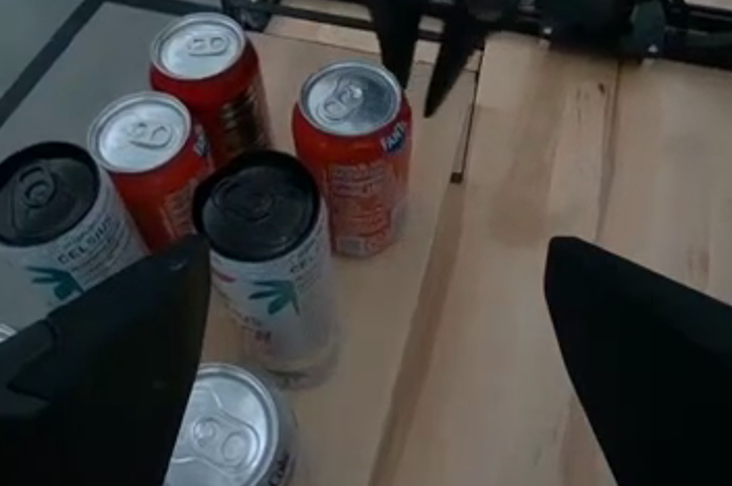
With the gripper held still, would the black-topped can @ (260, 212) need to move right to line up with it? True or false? true
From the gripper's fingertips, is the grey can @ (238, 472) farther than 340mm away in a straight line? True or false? false
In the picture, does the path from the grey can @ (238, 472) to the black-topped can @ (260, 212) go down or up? up
